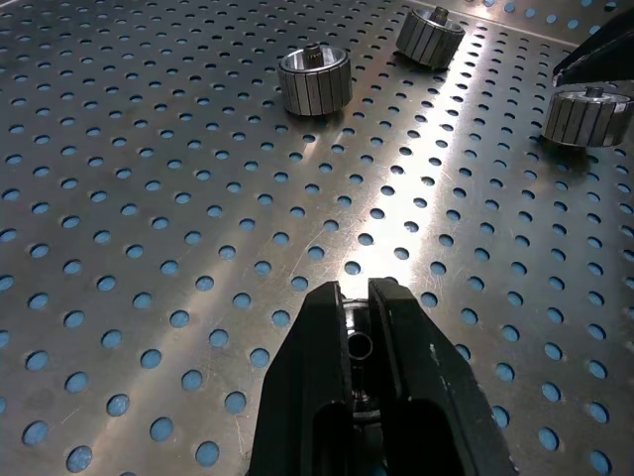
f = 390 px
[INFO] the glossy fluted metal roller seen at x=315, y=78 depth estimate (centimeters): 19.0
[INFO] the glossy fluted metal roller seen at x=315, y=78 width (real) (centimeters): 3.6
